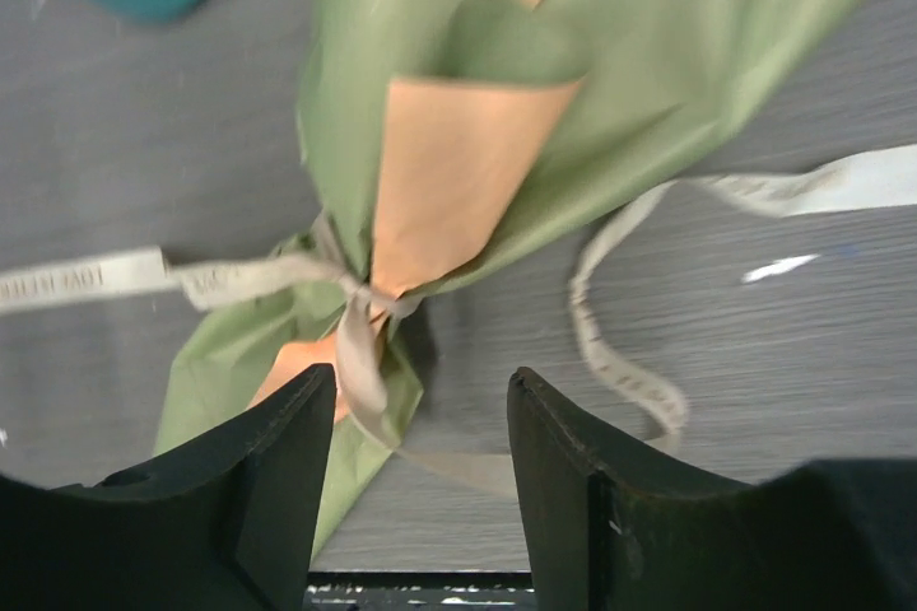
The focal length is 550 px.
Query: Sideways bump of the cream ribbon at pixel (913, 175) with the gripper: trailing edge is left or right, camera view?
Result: Left
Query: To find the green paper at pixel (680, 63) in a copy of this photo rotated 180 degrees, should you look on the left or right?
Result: Left
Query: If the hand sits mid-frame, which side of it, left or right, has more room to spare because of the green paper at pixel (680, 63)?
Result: Left
